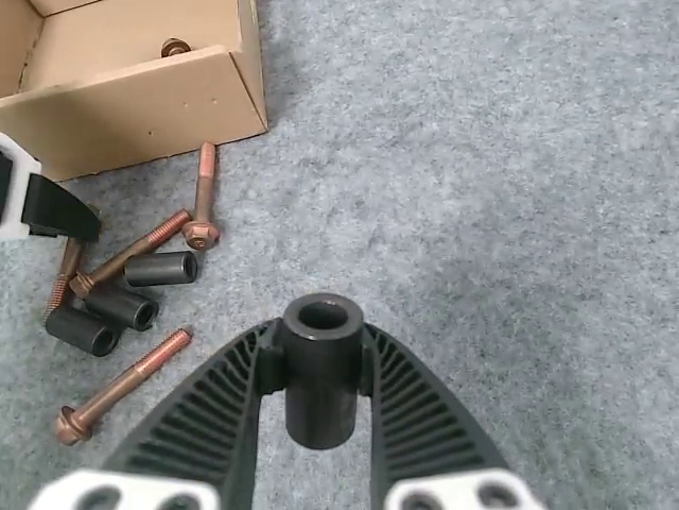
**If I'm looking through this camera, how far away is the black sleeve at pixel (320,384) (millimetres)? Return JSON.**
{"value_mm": 115}

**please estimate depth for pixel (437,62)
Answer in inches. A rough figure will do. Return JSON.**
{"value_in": 12}

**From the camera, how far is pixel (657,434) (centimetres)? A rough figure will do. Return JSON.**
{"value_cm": 20}

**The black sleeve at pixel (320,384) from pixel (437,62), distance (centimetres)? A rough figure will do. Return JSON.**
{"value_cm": 26}

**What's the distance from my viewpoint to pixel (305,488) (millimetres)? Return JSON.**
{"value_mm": 217}

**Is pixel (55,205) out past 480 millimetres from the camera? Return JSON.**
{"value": false}

